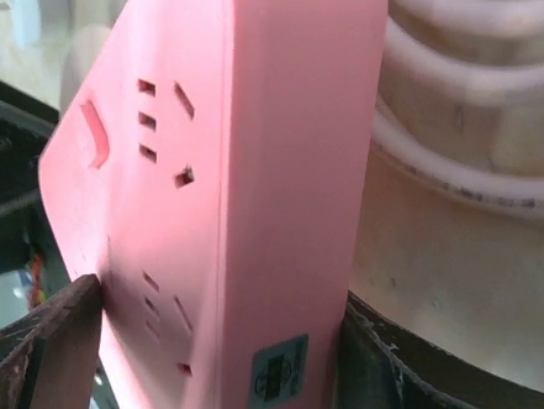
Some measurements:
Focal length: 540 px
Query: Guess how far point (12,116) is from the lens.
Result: 0.180 m
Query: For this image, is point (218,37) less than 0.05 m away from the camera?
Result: No
